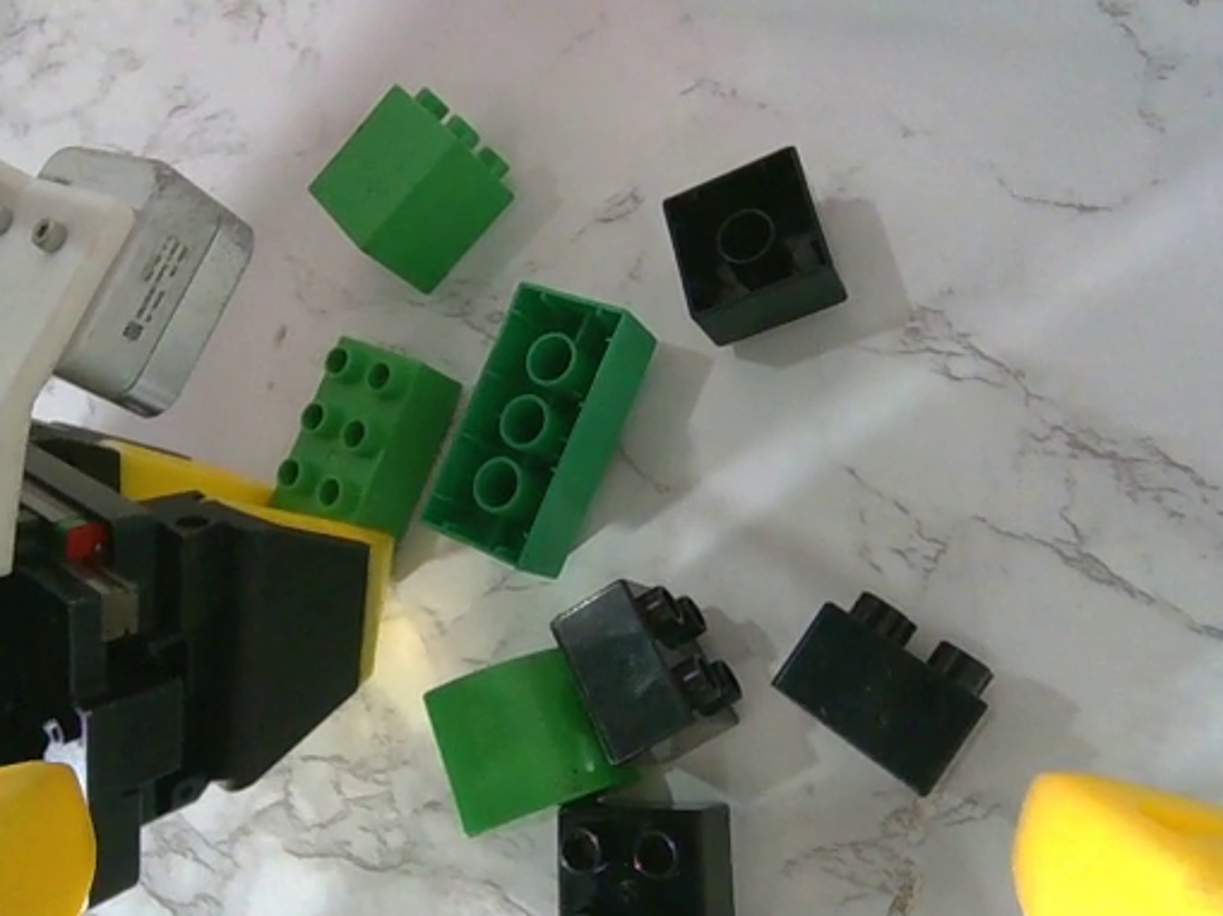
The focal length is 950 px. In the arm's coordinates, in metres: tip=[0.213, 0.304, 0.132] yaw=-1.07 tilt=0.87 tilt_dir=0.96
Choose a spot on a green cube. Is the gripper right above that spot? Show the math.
Green cube: at (412, 183)
Where the gripper would land: (824, 795)
Offset right in the picture ≈ -0.084 m
Offset up in the picture ≈ 0.149 m
Picture right, in the arm's axes = (cos(yaw), sin(yaw)) = (cos(-1.07), sin(-1.07)) = (0.480, -0.877)
Picture up, in the arm's axes = (-sin(yaw), cos(yaw)) = (0.877, 0.480)
Move = offset right * picture right + offset up * picture up = -0.084 * (0.480, -0.877) + 0.149 * (0.877, 0.480) = (0.090, 0.145) m
Target = tip + move = (0.213, 0.304) + (0.090, 0.145) = (0.303, 0.449) m
Distance to move = sqrt(0.090^2 + 0.145^2) = 0.171 m
Lined up (within 0.02 m)? 0.171 >= 0.02, so no
